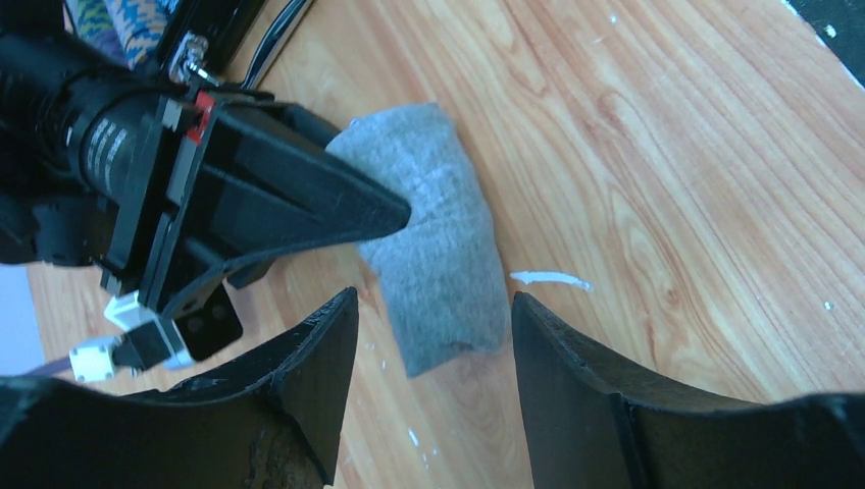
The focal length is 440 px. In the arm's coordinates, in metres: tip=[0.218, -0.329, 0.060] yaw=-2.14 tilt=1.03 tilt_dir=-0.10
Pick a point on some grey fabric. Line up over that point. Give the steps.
Grey fabric: at (434, 262)
Spot straight below the gripper: (464, 295)
Offset right in the picture ≈ -0.010 m
Offset up in the picture ≈ 0.012 m
Picture right, in the arm's axes = (cos(yaw), sin(yaw)) = (cos(-2.14), sin(-2.14)) = (-0.539, -0.842)
Picture up, in the arm's axes = (-sin(yaw), cos(yaw)) = (0.842, -0.539)
Move = offset right × picture right + offset up × picture up = -0.010 × (-0.539, -0.842) + 0.012 × (0.842, -0.539) = (0.015, 0.002) m
New position = tip + move = (0.218, -0.329) + (0.015, 0.002) = (0.233, -0.327) m
Distance to move = √(0.015² + 0.002²) = 0.015 m
Lined up already (within 0.02 m)? 0.015 < 0.02, so yes
